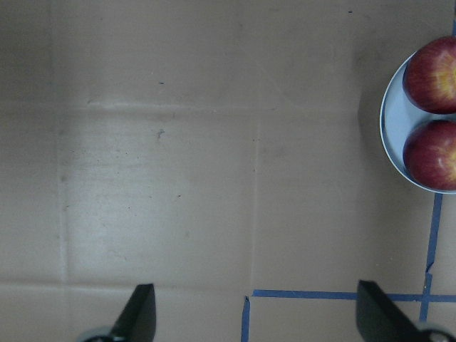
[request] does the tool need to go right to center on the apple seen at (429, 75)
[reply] yes
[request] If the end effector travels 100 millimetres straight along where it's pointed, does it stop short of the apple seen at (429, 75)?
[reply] yes
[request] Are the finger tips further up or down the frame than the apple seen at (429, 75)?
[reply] down
